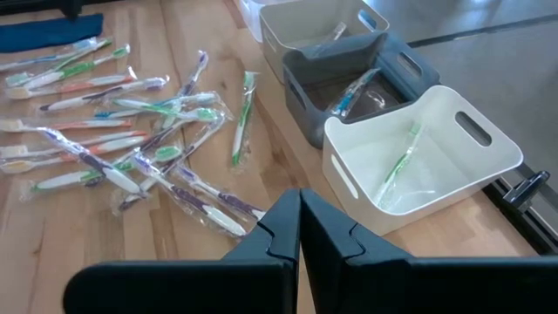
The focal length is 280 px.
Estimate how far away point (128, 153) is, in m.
0.389
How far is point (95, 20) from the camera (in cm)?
59.6
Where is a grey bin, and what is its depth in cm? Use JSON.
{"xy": [320, 75], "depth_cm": 47.1}
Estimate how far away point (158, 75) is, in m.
0.498
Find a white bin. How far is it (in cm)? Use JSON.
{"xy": [454, 165], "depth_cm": 38.9}
